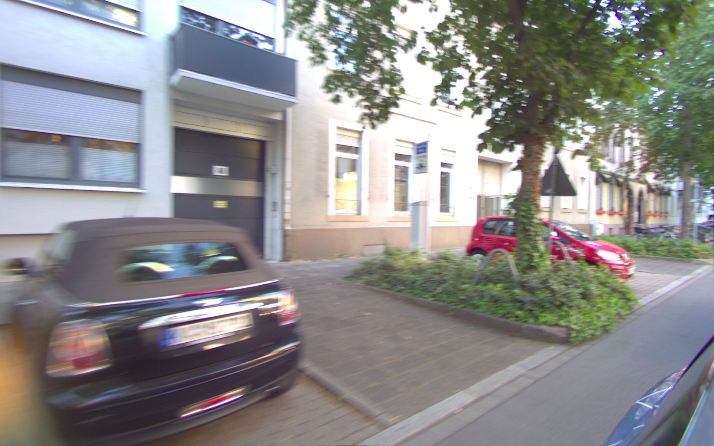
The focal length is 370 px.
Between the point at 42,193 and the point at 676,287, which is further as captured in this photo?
the point at 676,287

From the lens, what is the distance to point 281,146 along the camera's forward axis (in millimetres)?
9403

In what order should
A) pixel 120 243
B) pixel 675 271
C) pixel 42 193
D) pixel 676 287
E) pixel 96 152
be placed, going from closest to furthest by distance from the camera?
pixel 120 243
pixel 42 193
pixel 96 152
pixel 676 287
pixel 675 271

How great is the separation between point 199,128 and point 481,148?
6248 millimetres

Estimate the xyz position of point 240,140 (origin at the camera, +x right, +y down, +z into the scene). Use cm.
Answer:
(-284, -190, 937)

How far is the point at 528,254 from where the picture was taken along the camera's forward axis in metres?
5.63

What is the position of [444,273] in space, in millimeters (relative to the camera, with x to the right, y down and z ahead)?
(1777, 1013, 7080)

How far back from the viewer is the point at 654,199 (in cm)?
3301

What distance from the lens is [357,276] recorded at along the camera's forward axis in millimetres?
7482

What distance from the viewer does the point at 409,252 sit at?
7.79 m

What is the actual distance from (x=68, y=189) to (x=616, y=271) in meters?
9.76

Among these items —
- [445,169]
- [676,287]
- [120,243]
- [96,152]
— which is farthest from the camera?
[445,169]

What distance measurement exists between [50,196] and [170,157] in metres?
2.14

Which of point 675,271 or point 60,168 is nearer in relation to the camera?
point 60,168

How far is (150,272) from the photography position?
3.93 m

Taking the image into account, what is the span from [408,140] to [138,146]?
818 cm

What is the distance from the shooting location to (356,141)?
11190mm

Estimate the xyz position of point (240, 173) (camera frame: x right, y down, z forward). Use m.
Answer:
(-2.85, -1.11, 9.40)

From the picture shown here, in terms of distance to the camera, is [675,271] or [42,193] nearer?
[42,193]

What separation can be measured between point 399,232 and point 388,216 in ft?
2.13

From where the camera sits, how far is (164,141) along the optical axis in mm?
7608

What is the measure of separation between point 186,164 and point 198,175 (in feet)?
1.20

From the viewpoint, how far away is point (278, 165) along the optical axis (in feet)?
31.1
